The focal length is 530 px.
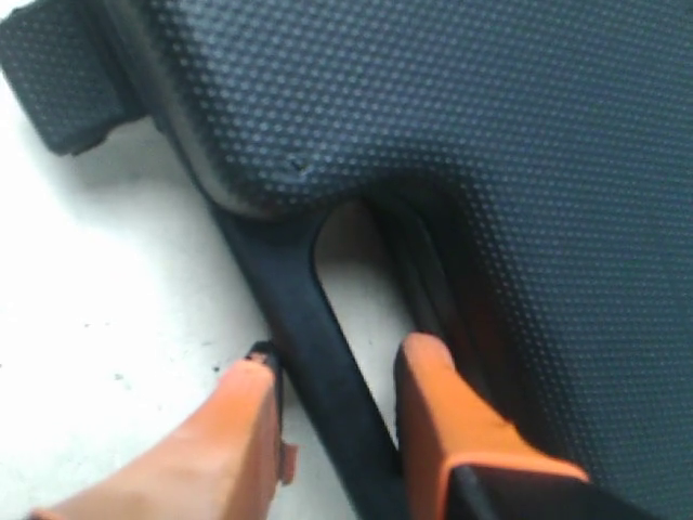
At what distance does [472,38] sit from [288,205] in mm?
51

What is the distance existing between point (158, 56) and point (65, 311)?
69 mm

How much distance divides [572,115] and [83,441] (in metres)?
0.136

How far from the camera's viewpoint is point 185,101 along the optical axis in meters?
0.093

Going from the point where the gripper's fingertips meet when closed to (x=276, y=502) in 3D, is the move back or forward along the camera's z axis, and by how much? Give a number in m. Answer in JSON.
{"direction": "back", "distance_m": 0.058}

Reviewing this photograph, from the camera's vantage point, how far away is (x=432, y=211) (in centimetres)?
11.9

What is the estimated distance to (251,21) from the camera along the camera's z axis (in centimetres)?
9.3

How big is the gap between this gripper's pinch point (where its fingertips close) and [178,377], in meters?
0.044

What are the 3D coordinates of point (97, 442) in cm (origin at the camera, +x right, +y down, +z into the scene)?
(-6.0, 4.9, 13.1)

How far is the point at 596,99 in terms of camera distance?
0.391ft

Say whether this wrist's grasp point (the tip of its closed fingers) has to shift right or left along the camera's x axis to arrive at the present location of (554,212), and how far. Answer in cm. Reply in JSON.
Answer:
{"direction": "right", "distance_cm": 4.6}

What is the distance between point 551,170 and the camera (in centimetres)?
11.5

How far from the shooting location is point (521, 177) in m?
0.113

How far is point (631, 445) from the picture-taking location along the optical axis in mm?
125

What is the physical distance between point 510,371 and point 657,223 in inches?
1.92

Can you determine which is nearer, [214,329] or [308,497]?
[308,497]

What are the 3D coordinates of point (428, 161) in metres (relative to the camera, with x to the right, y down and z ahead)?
(0.016, -0.015, 0.106)

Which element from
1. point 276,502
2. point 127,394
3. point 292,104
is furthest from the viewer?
point 127,394

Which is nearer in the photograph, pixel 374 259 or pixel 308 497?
pixel 308 497

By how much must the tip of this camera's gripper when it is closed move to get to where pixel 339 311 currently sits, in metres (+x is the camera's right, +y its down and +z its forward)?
(-0.001, -0.012, 0.026)

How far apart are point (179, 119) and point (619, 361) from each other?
10.8 cm

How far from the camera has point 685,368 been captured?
12.9 centimetres

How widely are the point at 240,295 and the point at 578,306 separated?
0.082 metres

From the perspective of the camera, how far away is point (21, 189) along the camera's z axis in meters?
0.123

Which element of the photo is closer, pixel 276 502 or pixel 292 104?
pixel 276 502

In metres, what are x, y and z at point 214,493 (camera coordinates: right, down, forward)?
(-0.015, 0.030, 0.064)

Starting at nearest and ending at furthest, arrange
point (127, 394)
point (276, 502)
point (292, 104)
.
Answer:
point (276, 502), point (292, 104), point (127, 394)
